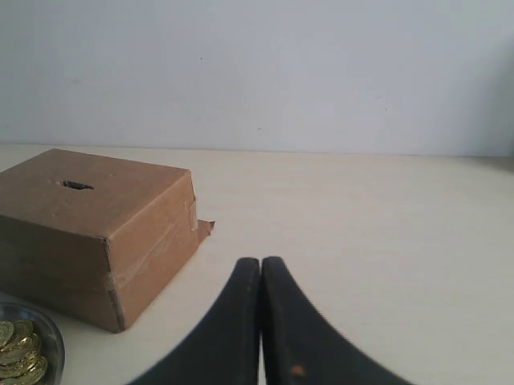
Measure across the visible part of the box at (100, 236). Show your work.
True size ≈ 16.8 cm
Edge pixels: (87, 322), (113, 158)
Apparent size = √((113 − 87)² + (322 − 158)²) = 166 px
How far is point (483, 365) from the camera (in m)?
0.312
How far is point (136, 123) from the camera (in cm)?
71.4
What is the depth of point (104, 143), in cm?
74.8
